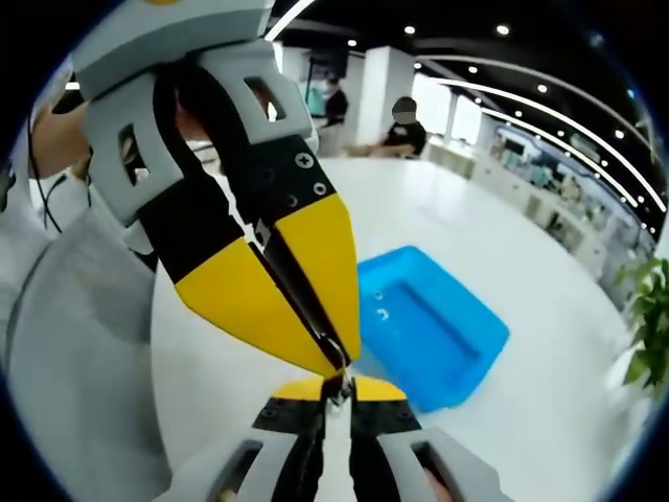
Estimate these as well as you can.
Need to know the nearer one: the spot at pixel (412, 224) or the blue container at (429, 331).
The blue container at (429, 331) is nearer.
What depth would a depth sensor at the camera report for the spot at pixel (325, 257)?
That's 65 millimetres.
the spot at pixel (386, 109) vs the spot at pixel (213, 297), which is further away
It would be the spot at pixel (386, 109).
Of the spot at pixel (435, 263) and the spot at pixel (375, 132), which has the smaller depth?
The spot at pixel (435, 263) is closer.
At what distance from the camera does the spot at pixel (286, 99) appear?
Depth: 63 millimetres.
